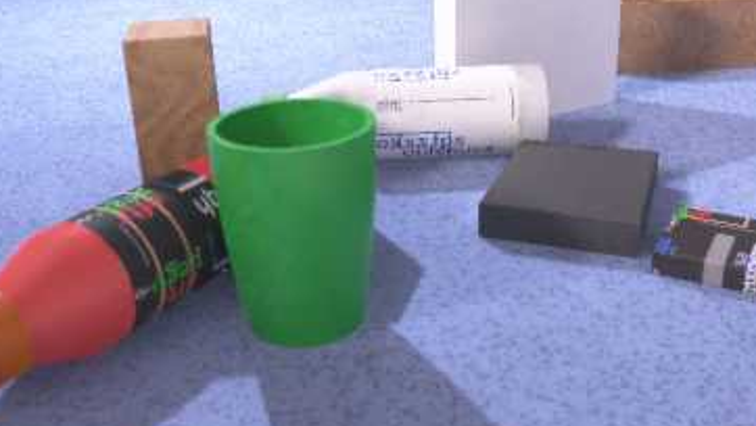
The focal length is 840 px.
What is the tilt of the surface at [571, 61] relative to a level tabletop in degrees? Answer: 90
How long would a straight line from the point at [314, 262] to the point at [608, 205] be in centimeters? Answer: 14.0
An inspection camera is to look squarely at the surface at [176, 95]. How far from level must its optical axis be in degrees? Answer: 0
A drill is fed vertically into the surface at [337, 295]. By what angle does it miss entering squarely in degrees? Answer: 82
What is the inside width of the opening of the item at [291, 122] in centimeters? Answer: 5.1
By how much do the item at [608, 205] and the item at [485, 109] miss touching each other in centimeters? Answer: 0.4
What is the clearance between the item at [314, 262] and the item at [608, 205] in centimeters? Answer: 6.7
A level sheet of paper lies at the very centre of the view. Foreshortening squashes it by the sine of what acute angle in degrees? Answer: 25
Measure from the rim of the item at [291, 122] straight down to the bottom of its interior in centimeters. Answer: 7.1
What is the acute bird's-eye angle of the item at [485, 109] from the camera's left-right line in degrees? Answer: 1
